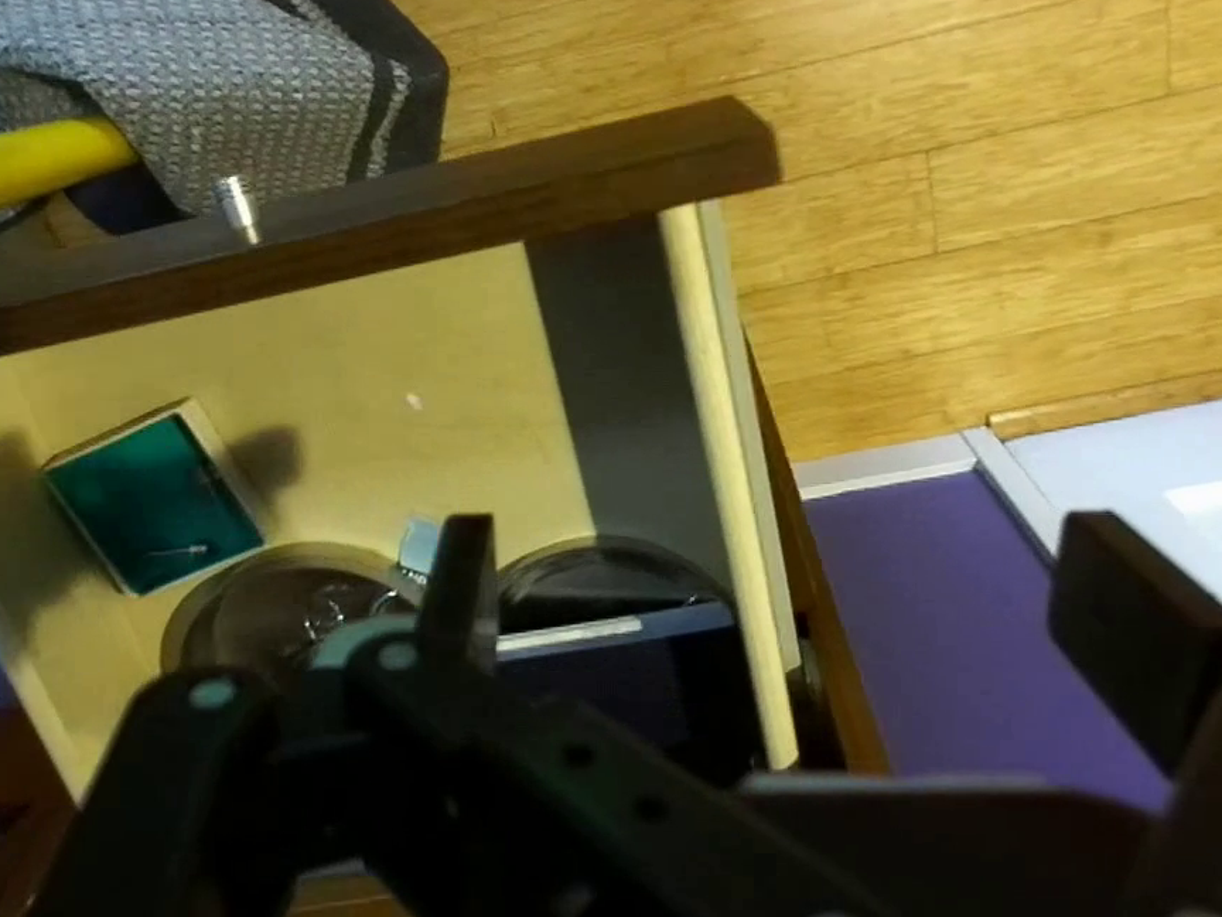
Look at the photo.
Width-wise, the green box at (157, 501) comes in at 2.8 inches.
